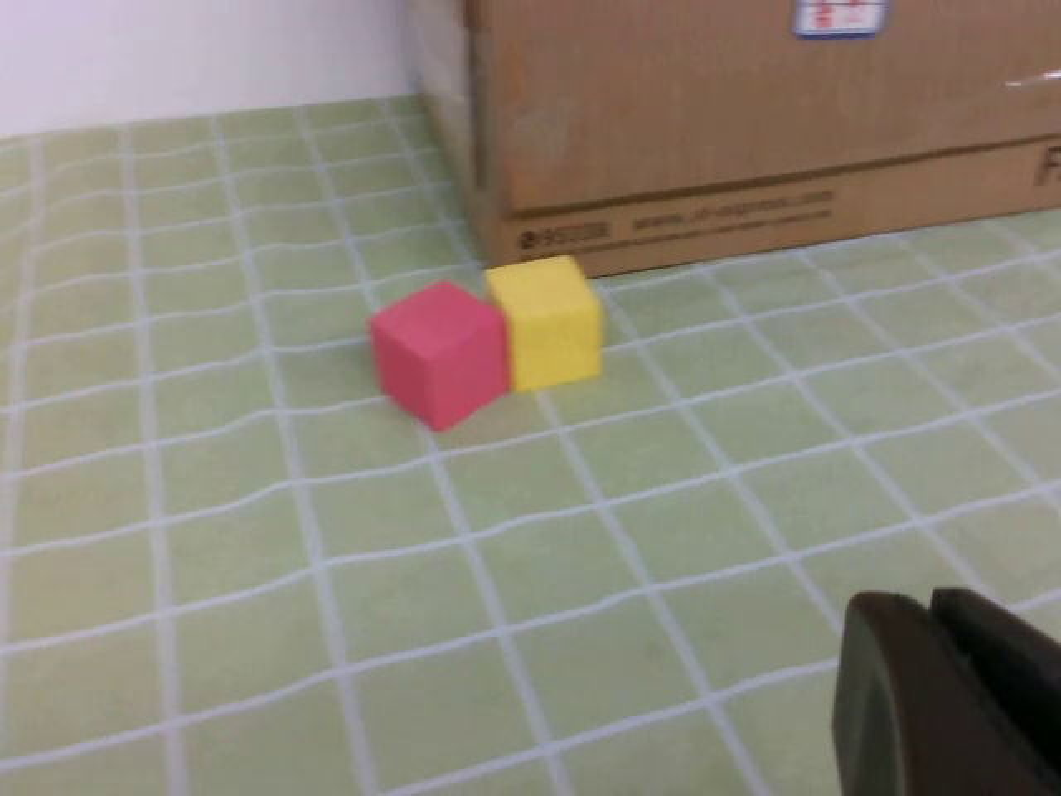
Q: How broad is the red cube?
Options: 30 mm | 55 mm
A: 55 mm
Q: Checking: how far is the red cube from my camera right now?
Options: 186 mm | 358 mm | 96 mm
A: 358 mm
